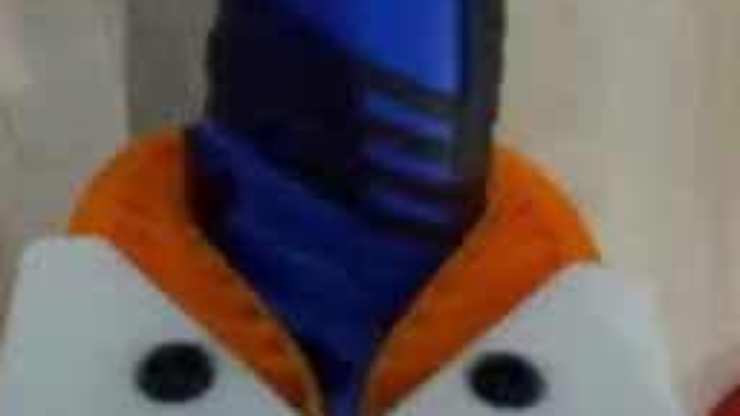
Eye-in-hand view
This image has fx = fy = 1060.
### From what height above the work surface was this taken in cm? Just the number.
26.5

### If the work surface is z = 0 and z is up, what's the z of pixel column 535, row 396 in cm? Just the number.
18.6

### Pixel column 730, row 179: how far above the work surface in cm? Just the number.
0.0

